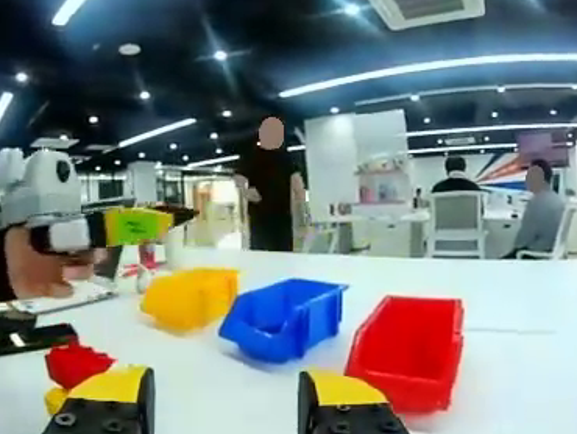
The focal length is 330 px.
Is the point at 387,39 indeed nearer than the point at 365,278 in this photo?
No

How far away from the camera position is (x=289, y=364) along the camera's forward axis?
1.330ft

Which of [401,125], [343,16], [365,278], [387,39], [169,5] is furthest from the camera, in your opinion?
[401,125]

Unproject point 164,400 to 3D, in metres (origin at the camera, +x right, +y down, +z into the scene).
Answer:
(-0.128, 0.206, 0.305)

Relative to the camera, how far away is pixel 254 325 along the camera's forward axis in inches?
19.18

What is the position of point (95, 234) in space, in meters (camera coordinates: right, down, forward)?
(-0.142, 0.014, 0.213)

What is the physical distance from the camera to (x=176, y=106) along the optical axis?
14.774 ft

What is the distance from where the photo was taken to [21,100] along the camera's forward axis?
3161mm

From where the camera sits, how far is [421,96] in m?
4.767

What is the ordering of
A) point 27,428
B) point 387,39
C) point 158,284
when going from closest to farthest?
point 27,428
point 158,284
point 387,39

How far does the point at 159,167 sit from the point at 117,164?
2.338 feet

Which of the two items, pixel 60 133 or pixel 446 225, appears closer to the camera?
pixel 446 225

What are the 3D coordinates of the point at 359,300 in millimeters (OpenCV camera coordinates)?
(155, 175, 677)

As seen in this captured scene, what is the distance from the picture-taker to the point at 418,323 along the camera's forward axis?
0.406 m

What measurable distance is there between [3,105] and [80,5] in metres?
2.642

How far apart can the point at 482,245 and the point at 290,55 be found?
2.791 metres

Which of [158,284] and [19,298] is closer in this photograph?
[19,298]

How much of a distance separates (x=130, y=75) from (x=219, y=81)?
1144 mm

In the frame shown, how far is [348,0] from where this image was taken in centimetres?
243.9

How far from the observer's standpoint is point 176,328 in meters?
0.525

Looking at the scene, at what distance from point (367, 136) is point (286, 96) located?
1316 millimetres

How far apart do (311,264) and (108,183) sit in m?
4.688

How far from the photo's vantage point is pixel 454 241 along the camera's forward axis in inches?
97.73
